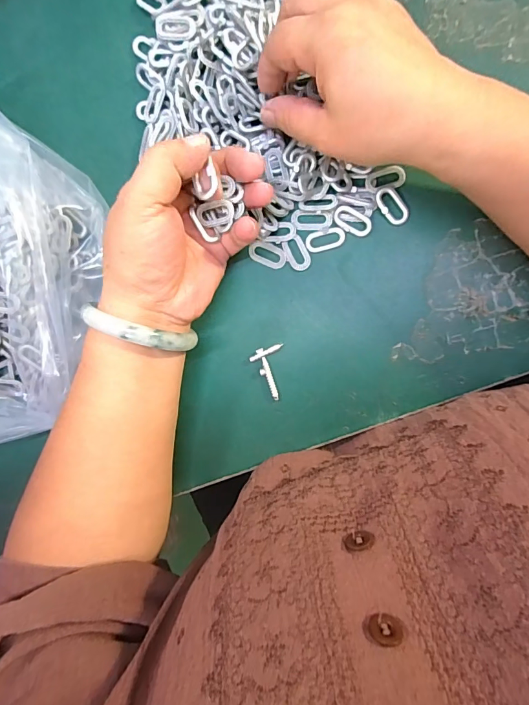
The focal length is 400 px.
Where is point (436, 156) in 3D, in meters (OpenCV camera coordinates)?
(0.086, -0.098, 0.199)

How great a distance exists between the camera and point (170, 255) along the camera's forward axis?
0.684 ft

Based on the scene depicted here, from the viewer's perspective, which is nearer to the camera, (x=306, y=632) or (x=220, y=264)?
(x=306, y=632)

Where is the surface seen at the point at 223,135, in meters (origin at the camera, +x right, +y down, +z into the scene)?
(-0.028, -0.145, 0.267)

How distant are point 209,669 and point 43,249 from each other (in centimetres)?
27.3

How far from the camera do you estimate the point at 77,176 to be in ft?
0.900

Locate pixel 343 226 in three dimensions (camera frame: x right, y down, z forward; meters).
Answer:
(0.053, -0.085, 0.267)

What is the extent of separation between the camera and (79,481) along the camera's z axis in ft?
0.742

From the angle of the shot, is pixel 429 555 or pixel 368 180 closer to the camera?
pixel 429 555

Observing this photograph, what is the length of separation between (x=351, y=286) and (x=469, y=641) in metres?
0.195

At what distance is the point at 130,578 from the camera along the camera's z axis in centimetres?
23.1

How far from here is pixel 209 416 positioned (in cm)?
28.7

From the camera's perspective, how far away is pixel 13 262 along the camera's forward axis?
0.900 feet

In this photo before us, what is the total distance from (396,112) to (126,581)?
0.943 ft

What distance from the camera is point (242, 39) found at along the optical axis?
25.1 cm

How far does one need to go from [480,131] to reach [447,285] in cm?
9.8

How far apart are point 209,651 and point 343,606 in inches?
2.34

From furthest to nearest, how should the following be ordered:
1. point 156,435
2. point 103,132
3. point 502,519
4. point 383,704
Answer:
1. point 103,132
2. point 156,435
3. point 502,519
4. point 383,704

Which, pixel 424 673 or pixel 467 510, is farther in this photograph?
pixel 467 510

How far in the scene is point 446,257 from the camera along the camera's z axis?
0.262 meters

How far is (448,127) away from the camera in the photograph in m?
0.189

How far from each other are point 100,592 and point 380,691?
15.1 cm

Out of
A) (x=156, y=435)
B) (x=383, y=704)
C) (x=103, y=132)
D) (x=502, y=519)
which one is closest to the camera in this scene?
(x=383, y=704)
